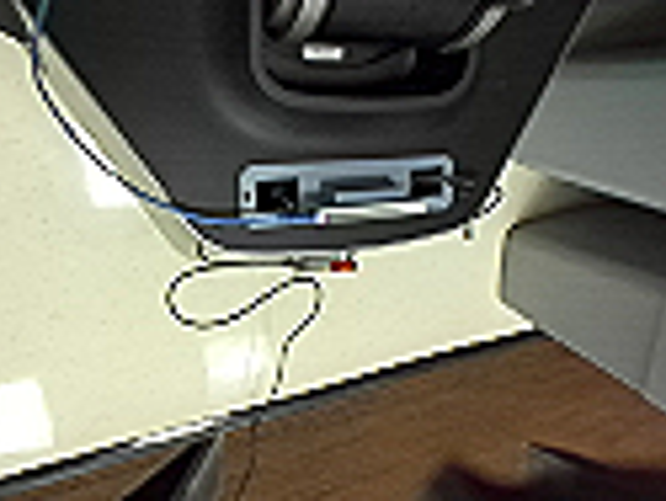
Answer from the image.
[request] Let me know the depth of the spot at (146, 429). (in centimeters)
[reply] Along the camera's viewing axis, the spot at (146, 429) is 84.9 centimeters out.
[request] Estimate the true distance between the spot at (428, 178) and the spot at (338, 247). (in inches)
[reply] The distance separating the spot at (428, 178) and the spot at (338, 247) is roughly 4.6 inches.
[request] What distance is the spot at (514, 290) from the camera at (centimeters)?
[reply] The estimated depth of the spot at (514, 290) from the camera is 107.7 centimeters.
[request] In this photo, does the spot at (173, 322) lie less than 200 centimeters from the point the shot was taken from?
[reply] yes
